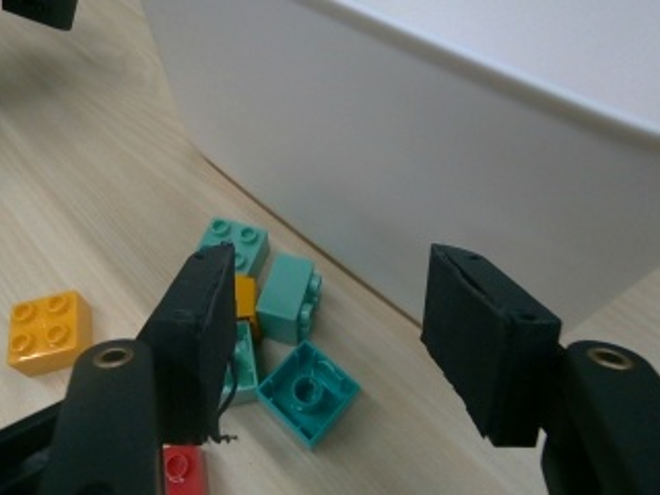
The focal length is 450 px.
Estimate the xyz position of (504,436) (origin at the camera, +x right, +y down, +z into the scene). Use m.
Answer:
(0.029, 0.032, 0.078)

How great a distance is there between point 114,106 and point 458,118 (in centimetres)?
28.0

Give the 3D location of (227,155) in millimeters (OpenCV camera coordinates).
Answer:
(-56, -50, 242)

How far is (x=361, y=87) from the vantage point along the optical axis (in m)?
0.135

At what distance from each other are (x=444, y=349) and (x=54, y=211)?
25.7 centimetres

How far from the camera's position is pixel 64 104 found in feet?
1.030

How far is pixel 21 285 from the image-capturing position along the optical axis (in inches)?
9.09

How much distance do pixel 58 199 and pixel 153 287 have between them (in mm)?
96

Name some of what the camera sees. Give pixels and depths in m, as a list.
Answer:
- upturned teal brick (306, 392): 0.197 m

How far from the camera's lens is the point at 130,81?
32.9 cm

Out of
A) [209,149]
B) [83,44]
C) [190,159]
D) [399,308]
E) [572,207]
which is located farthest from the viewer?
[83,44]

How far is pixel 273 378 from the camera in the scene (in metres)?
0.189

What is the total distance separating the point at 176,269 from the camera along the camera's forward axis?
240 mm

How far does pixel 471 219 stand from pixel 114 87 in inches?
11.65

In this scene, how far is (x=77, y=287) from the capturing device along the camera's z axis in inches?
9.13

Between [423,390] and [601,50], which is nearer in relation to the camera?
[423,390]

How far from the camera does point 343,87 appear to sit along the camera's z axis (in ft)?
0.463

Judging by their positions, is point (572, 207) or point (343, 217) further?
point (343, 217)
